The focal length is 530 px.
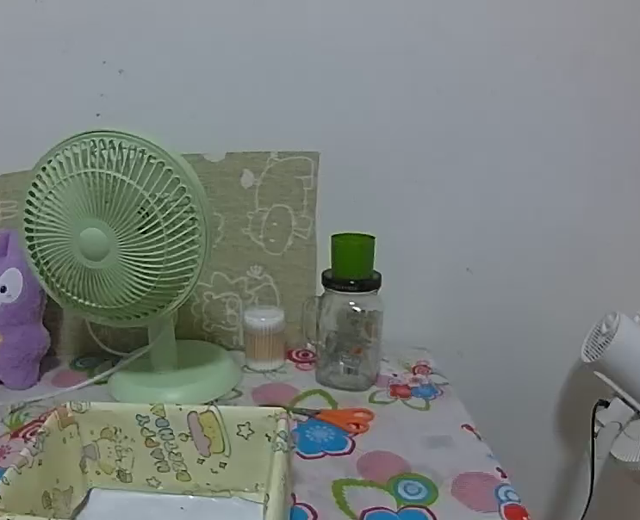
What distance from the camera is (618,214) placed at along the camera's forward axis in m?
0.800

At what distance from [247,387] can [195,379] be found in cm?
6.8

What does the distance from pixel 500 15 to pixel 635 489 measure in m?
1.020

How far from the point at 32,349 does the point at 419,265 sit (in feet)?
1.856

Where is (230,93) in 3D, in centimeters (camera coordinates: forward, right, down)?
(69.9, -11.7, -23.3)

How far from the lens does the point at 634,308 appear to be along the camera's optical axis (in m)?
0.844

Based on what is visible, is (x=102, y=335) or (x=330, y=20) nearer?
(x=330, y=20)

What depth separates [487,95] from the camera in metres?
0.735

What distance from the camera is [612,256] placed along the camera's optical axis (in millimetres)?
816

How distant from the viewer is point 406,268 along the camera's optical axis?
2.572ft

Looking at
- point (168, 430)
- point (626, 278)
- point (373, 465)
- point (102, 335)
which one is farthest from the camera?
point (626, 278)

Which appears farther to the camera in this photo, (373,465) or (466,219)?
(466,219)

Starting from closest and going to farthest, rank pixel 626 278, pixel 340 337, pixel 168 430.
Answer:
pixel 168 430 → pixel 340 337 → pixel 626 278

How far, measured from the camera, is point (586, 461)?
35.94 inches

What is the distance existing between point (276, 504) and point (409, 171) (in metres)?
0.553

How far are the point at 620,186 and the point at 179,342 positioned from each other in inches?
29.51

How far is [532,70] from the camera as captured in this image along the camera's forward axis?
0.731 metres

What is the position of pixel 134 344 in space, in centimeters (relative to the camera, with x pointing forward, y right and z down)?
(77.3, -28.4, 12.3)

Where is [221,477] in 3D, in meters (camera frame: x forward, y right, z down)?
(0.421, -0.084, 0.184)

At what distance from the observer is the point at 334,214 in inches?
29.70

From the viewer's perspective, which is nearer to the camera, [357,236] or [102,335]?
[357,236]

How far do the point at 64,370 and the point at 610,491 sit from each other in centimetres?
111.9

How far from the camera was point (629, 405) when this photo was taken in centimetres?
69.3
